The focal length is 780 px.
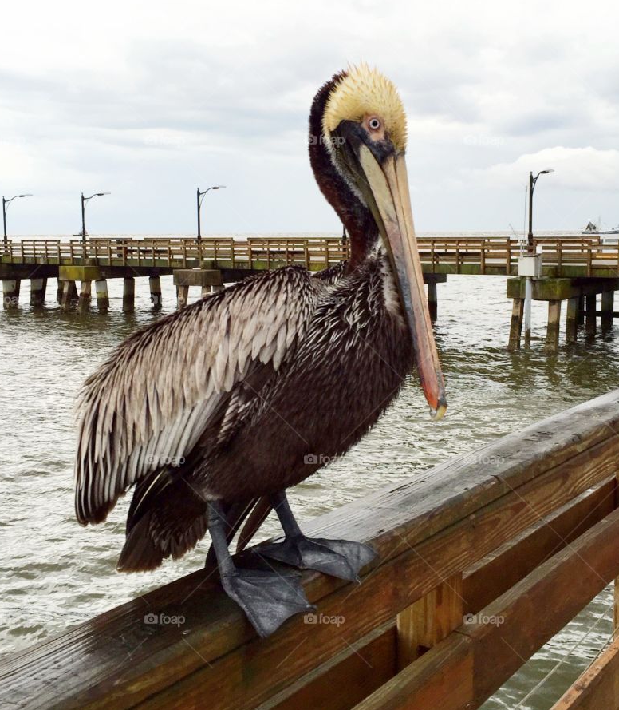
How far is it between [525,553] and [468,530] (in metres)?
0.66

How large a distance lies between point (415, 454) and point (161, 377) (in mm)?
9988

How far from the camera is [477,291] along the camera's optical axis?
57.0 meters

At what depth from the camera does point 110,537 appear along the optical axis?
880 centimetres

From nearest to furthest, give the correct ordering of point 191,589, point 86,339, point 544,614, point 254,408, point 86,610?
point 191,589 < point 254,408 < point 544,614 < point 86,610 < point 86,339

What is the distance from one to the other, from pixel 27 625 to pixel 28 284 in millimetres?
59593

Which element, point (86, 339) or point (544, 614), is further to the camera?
point (86, 339)

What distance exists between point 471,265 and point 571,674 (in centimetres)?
1750

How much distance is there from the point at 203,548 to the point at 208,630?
287 inches

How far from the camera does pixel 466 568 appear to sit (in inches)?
73.6

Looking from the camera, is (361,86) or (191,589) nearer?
(191,589)

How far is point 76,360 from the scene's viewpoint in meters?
20.9

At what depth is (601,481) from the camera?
2.48 metres

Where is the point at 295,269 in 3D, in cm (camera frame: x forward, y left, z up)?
(193, 3, 21)

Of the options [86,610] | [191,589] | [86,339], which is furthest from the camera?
[86,339]

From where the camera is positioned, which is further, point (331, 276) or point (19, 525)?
point (19, 525)

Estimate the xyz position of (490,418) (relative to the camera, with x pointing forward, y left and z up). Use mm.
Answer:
(13839, -3200, -1114)

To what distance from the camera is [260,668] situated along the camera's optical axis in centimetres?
139

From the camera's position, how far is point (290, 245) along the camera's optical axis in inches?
990

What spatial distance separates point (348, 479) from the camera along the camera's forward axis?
10.5 m

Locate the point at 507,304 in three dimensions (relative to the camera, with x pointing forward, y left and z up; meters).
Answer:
(41.91, -10.66, 2.71)

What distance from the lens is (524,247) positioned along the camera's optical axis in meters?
22.2

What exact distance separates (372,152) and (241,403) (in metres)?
0.67
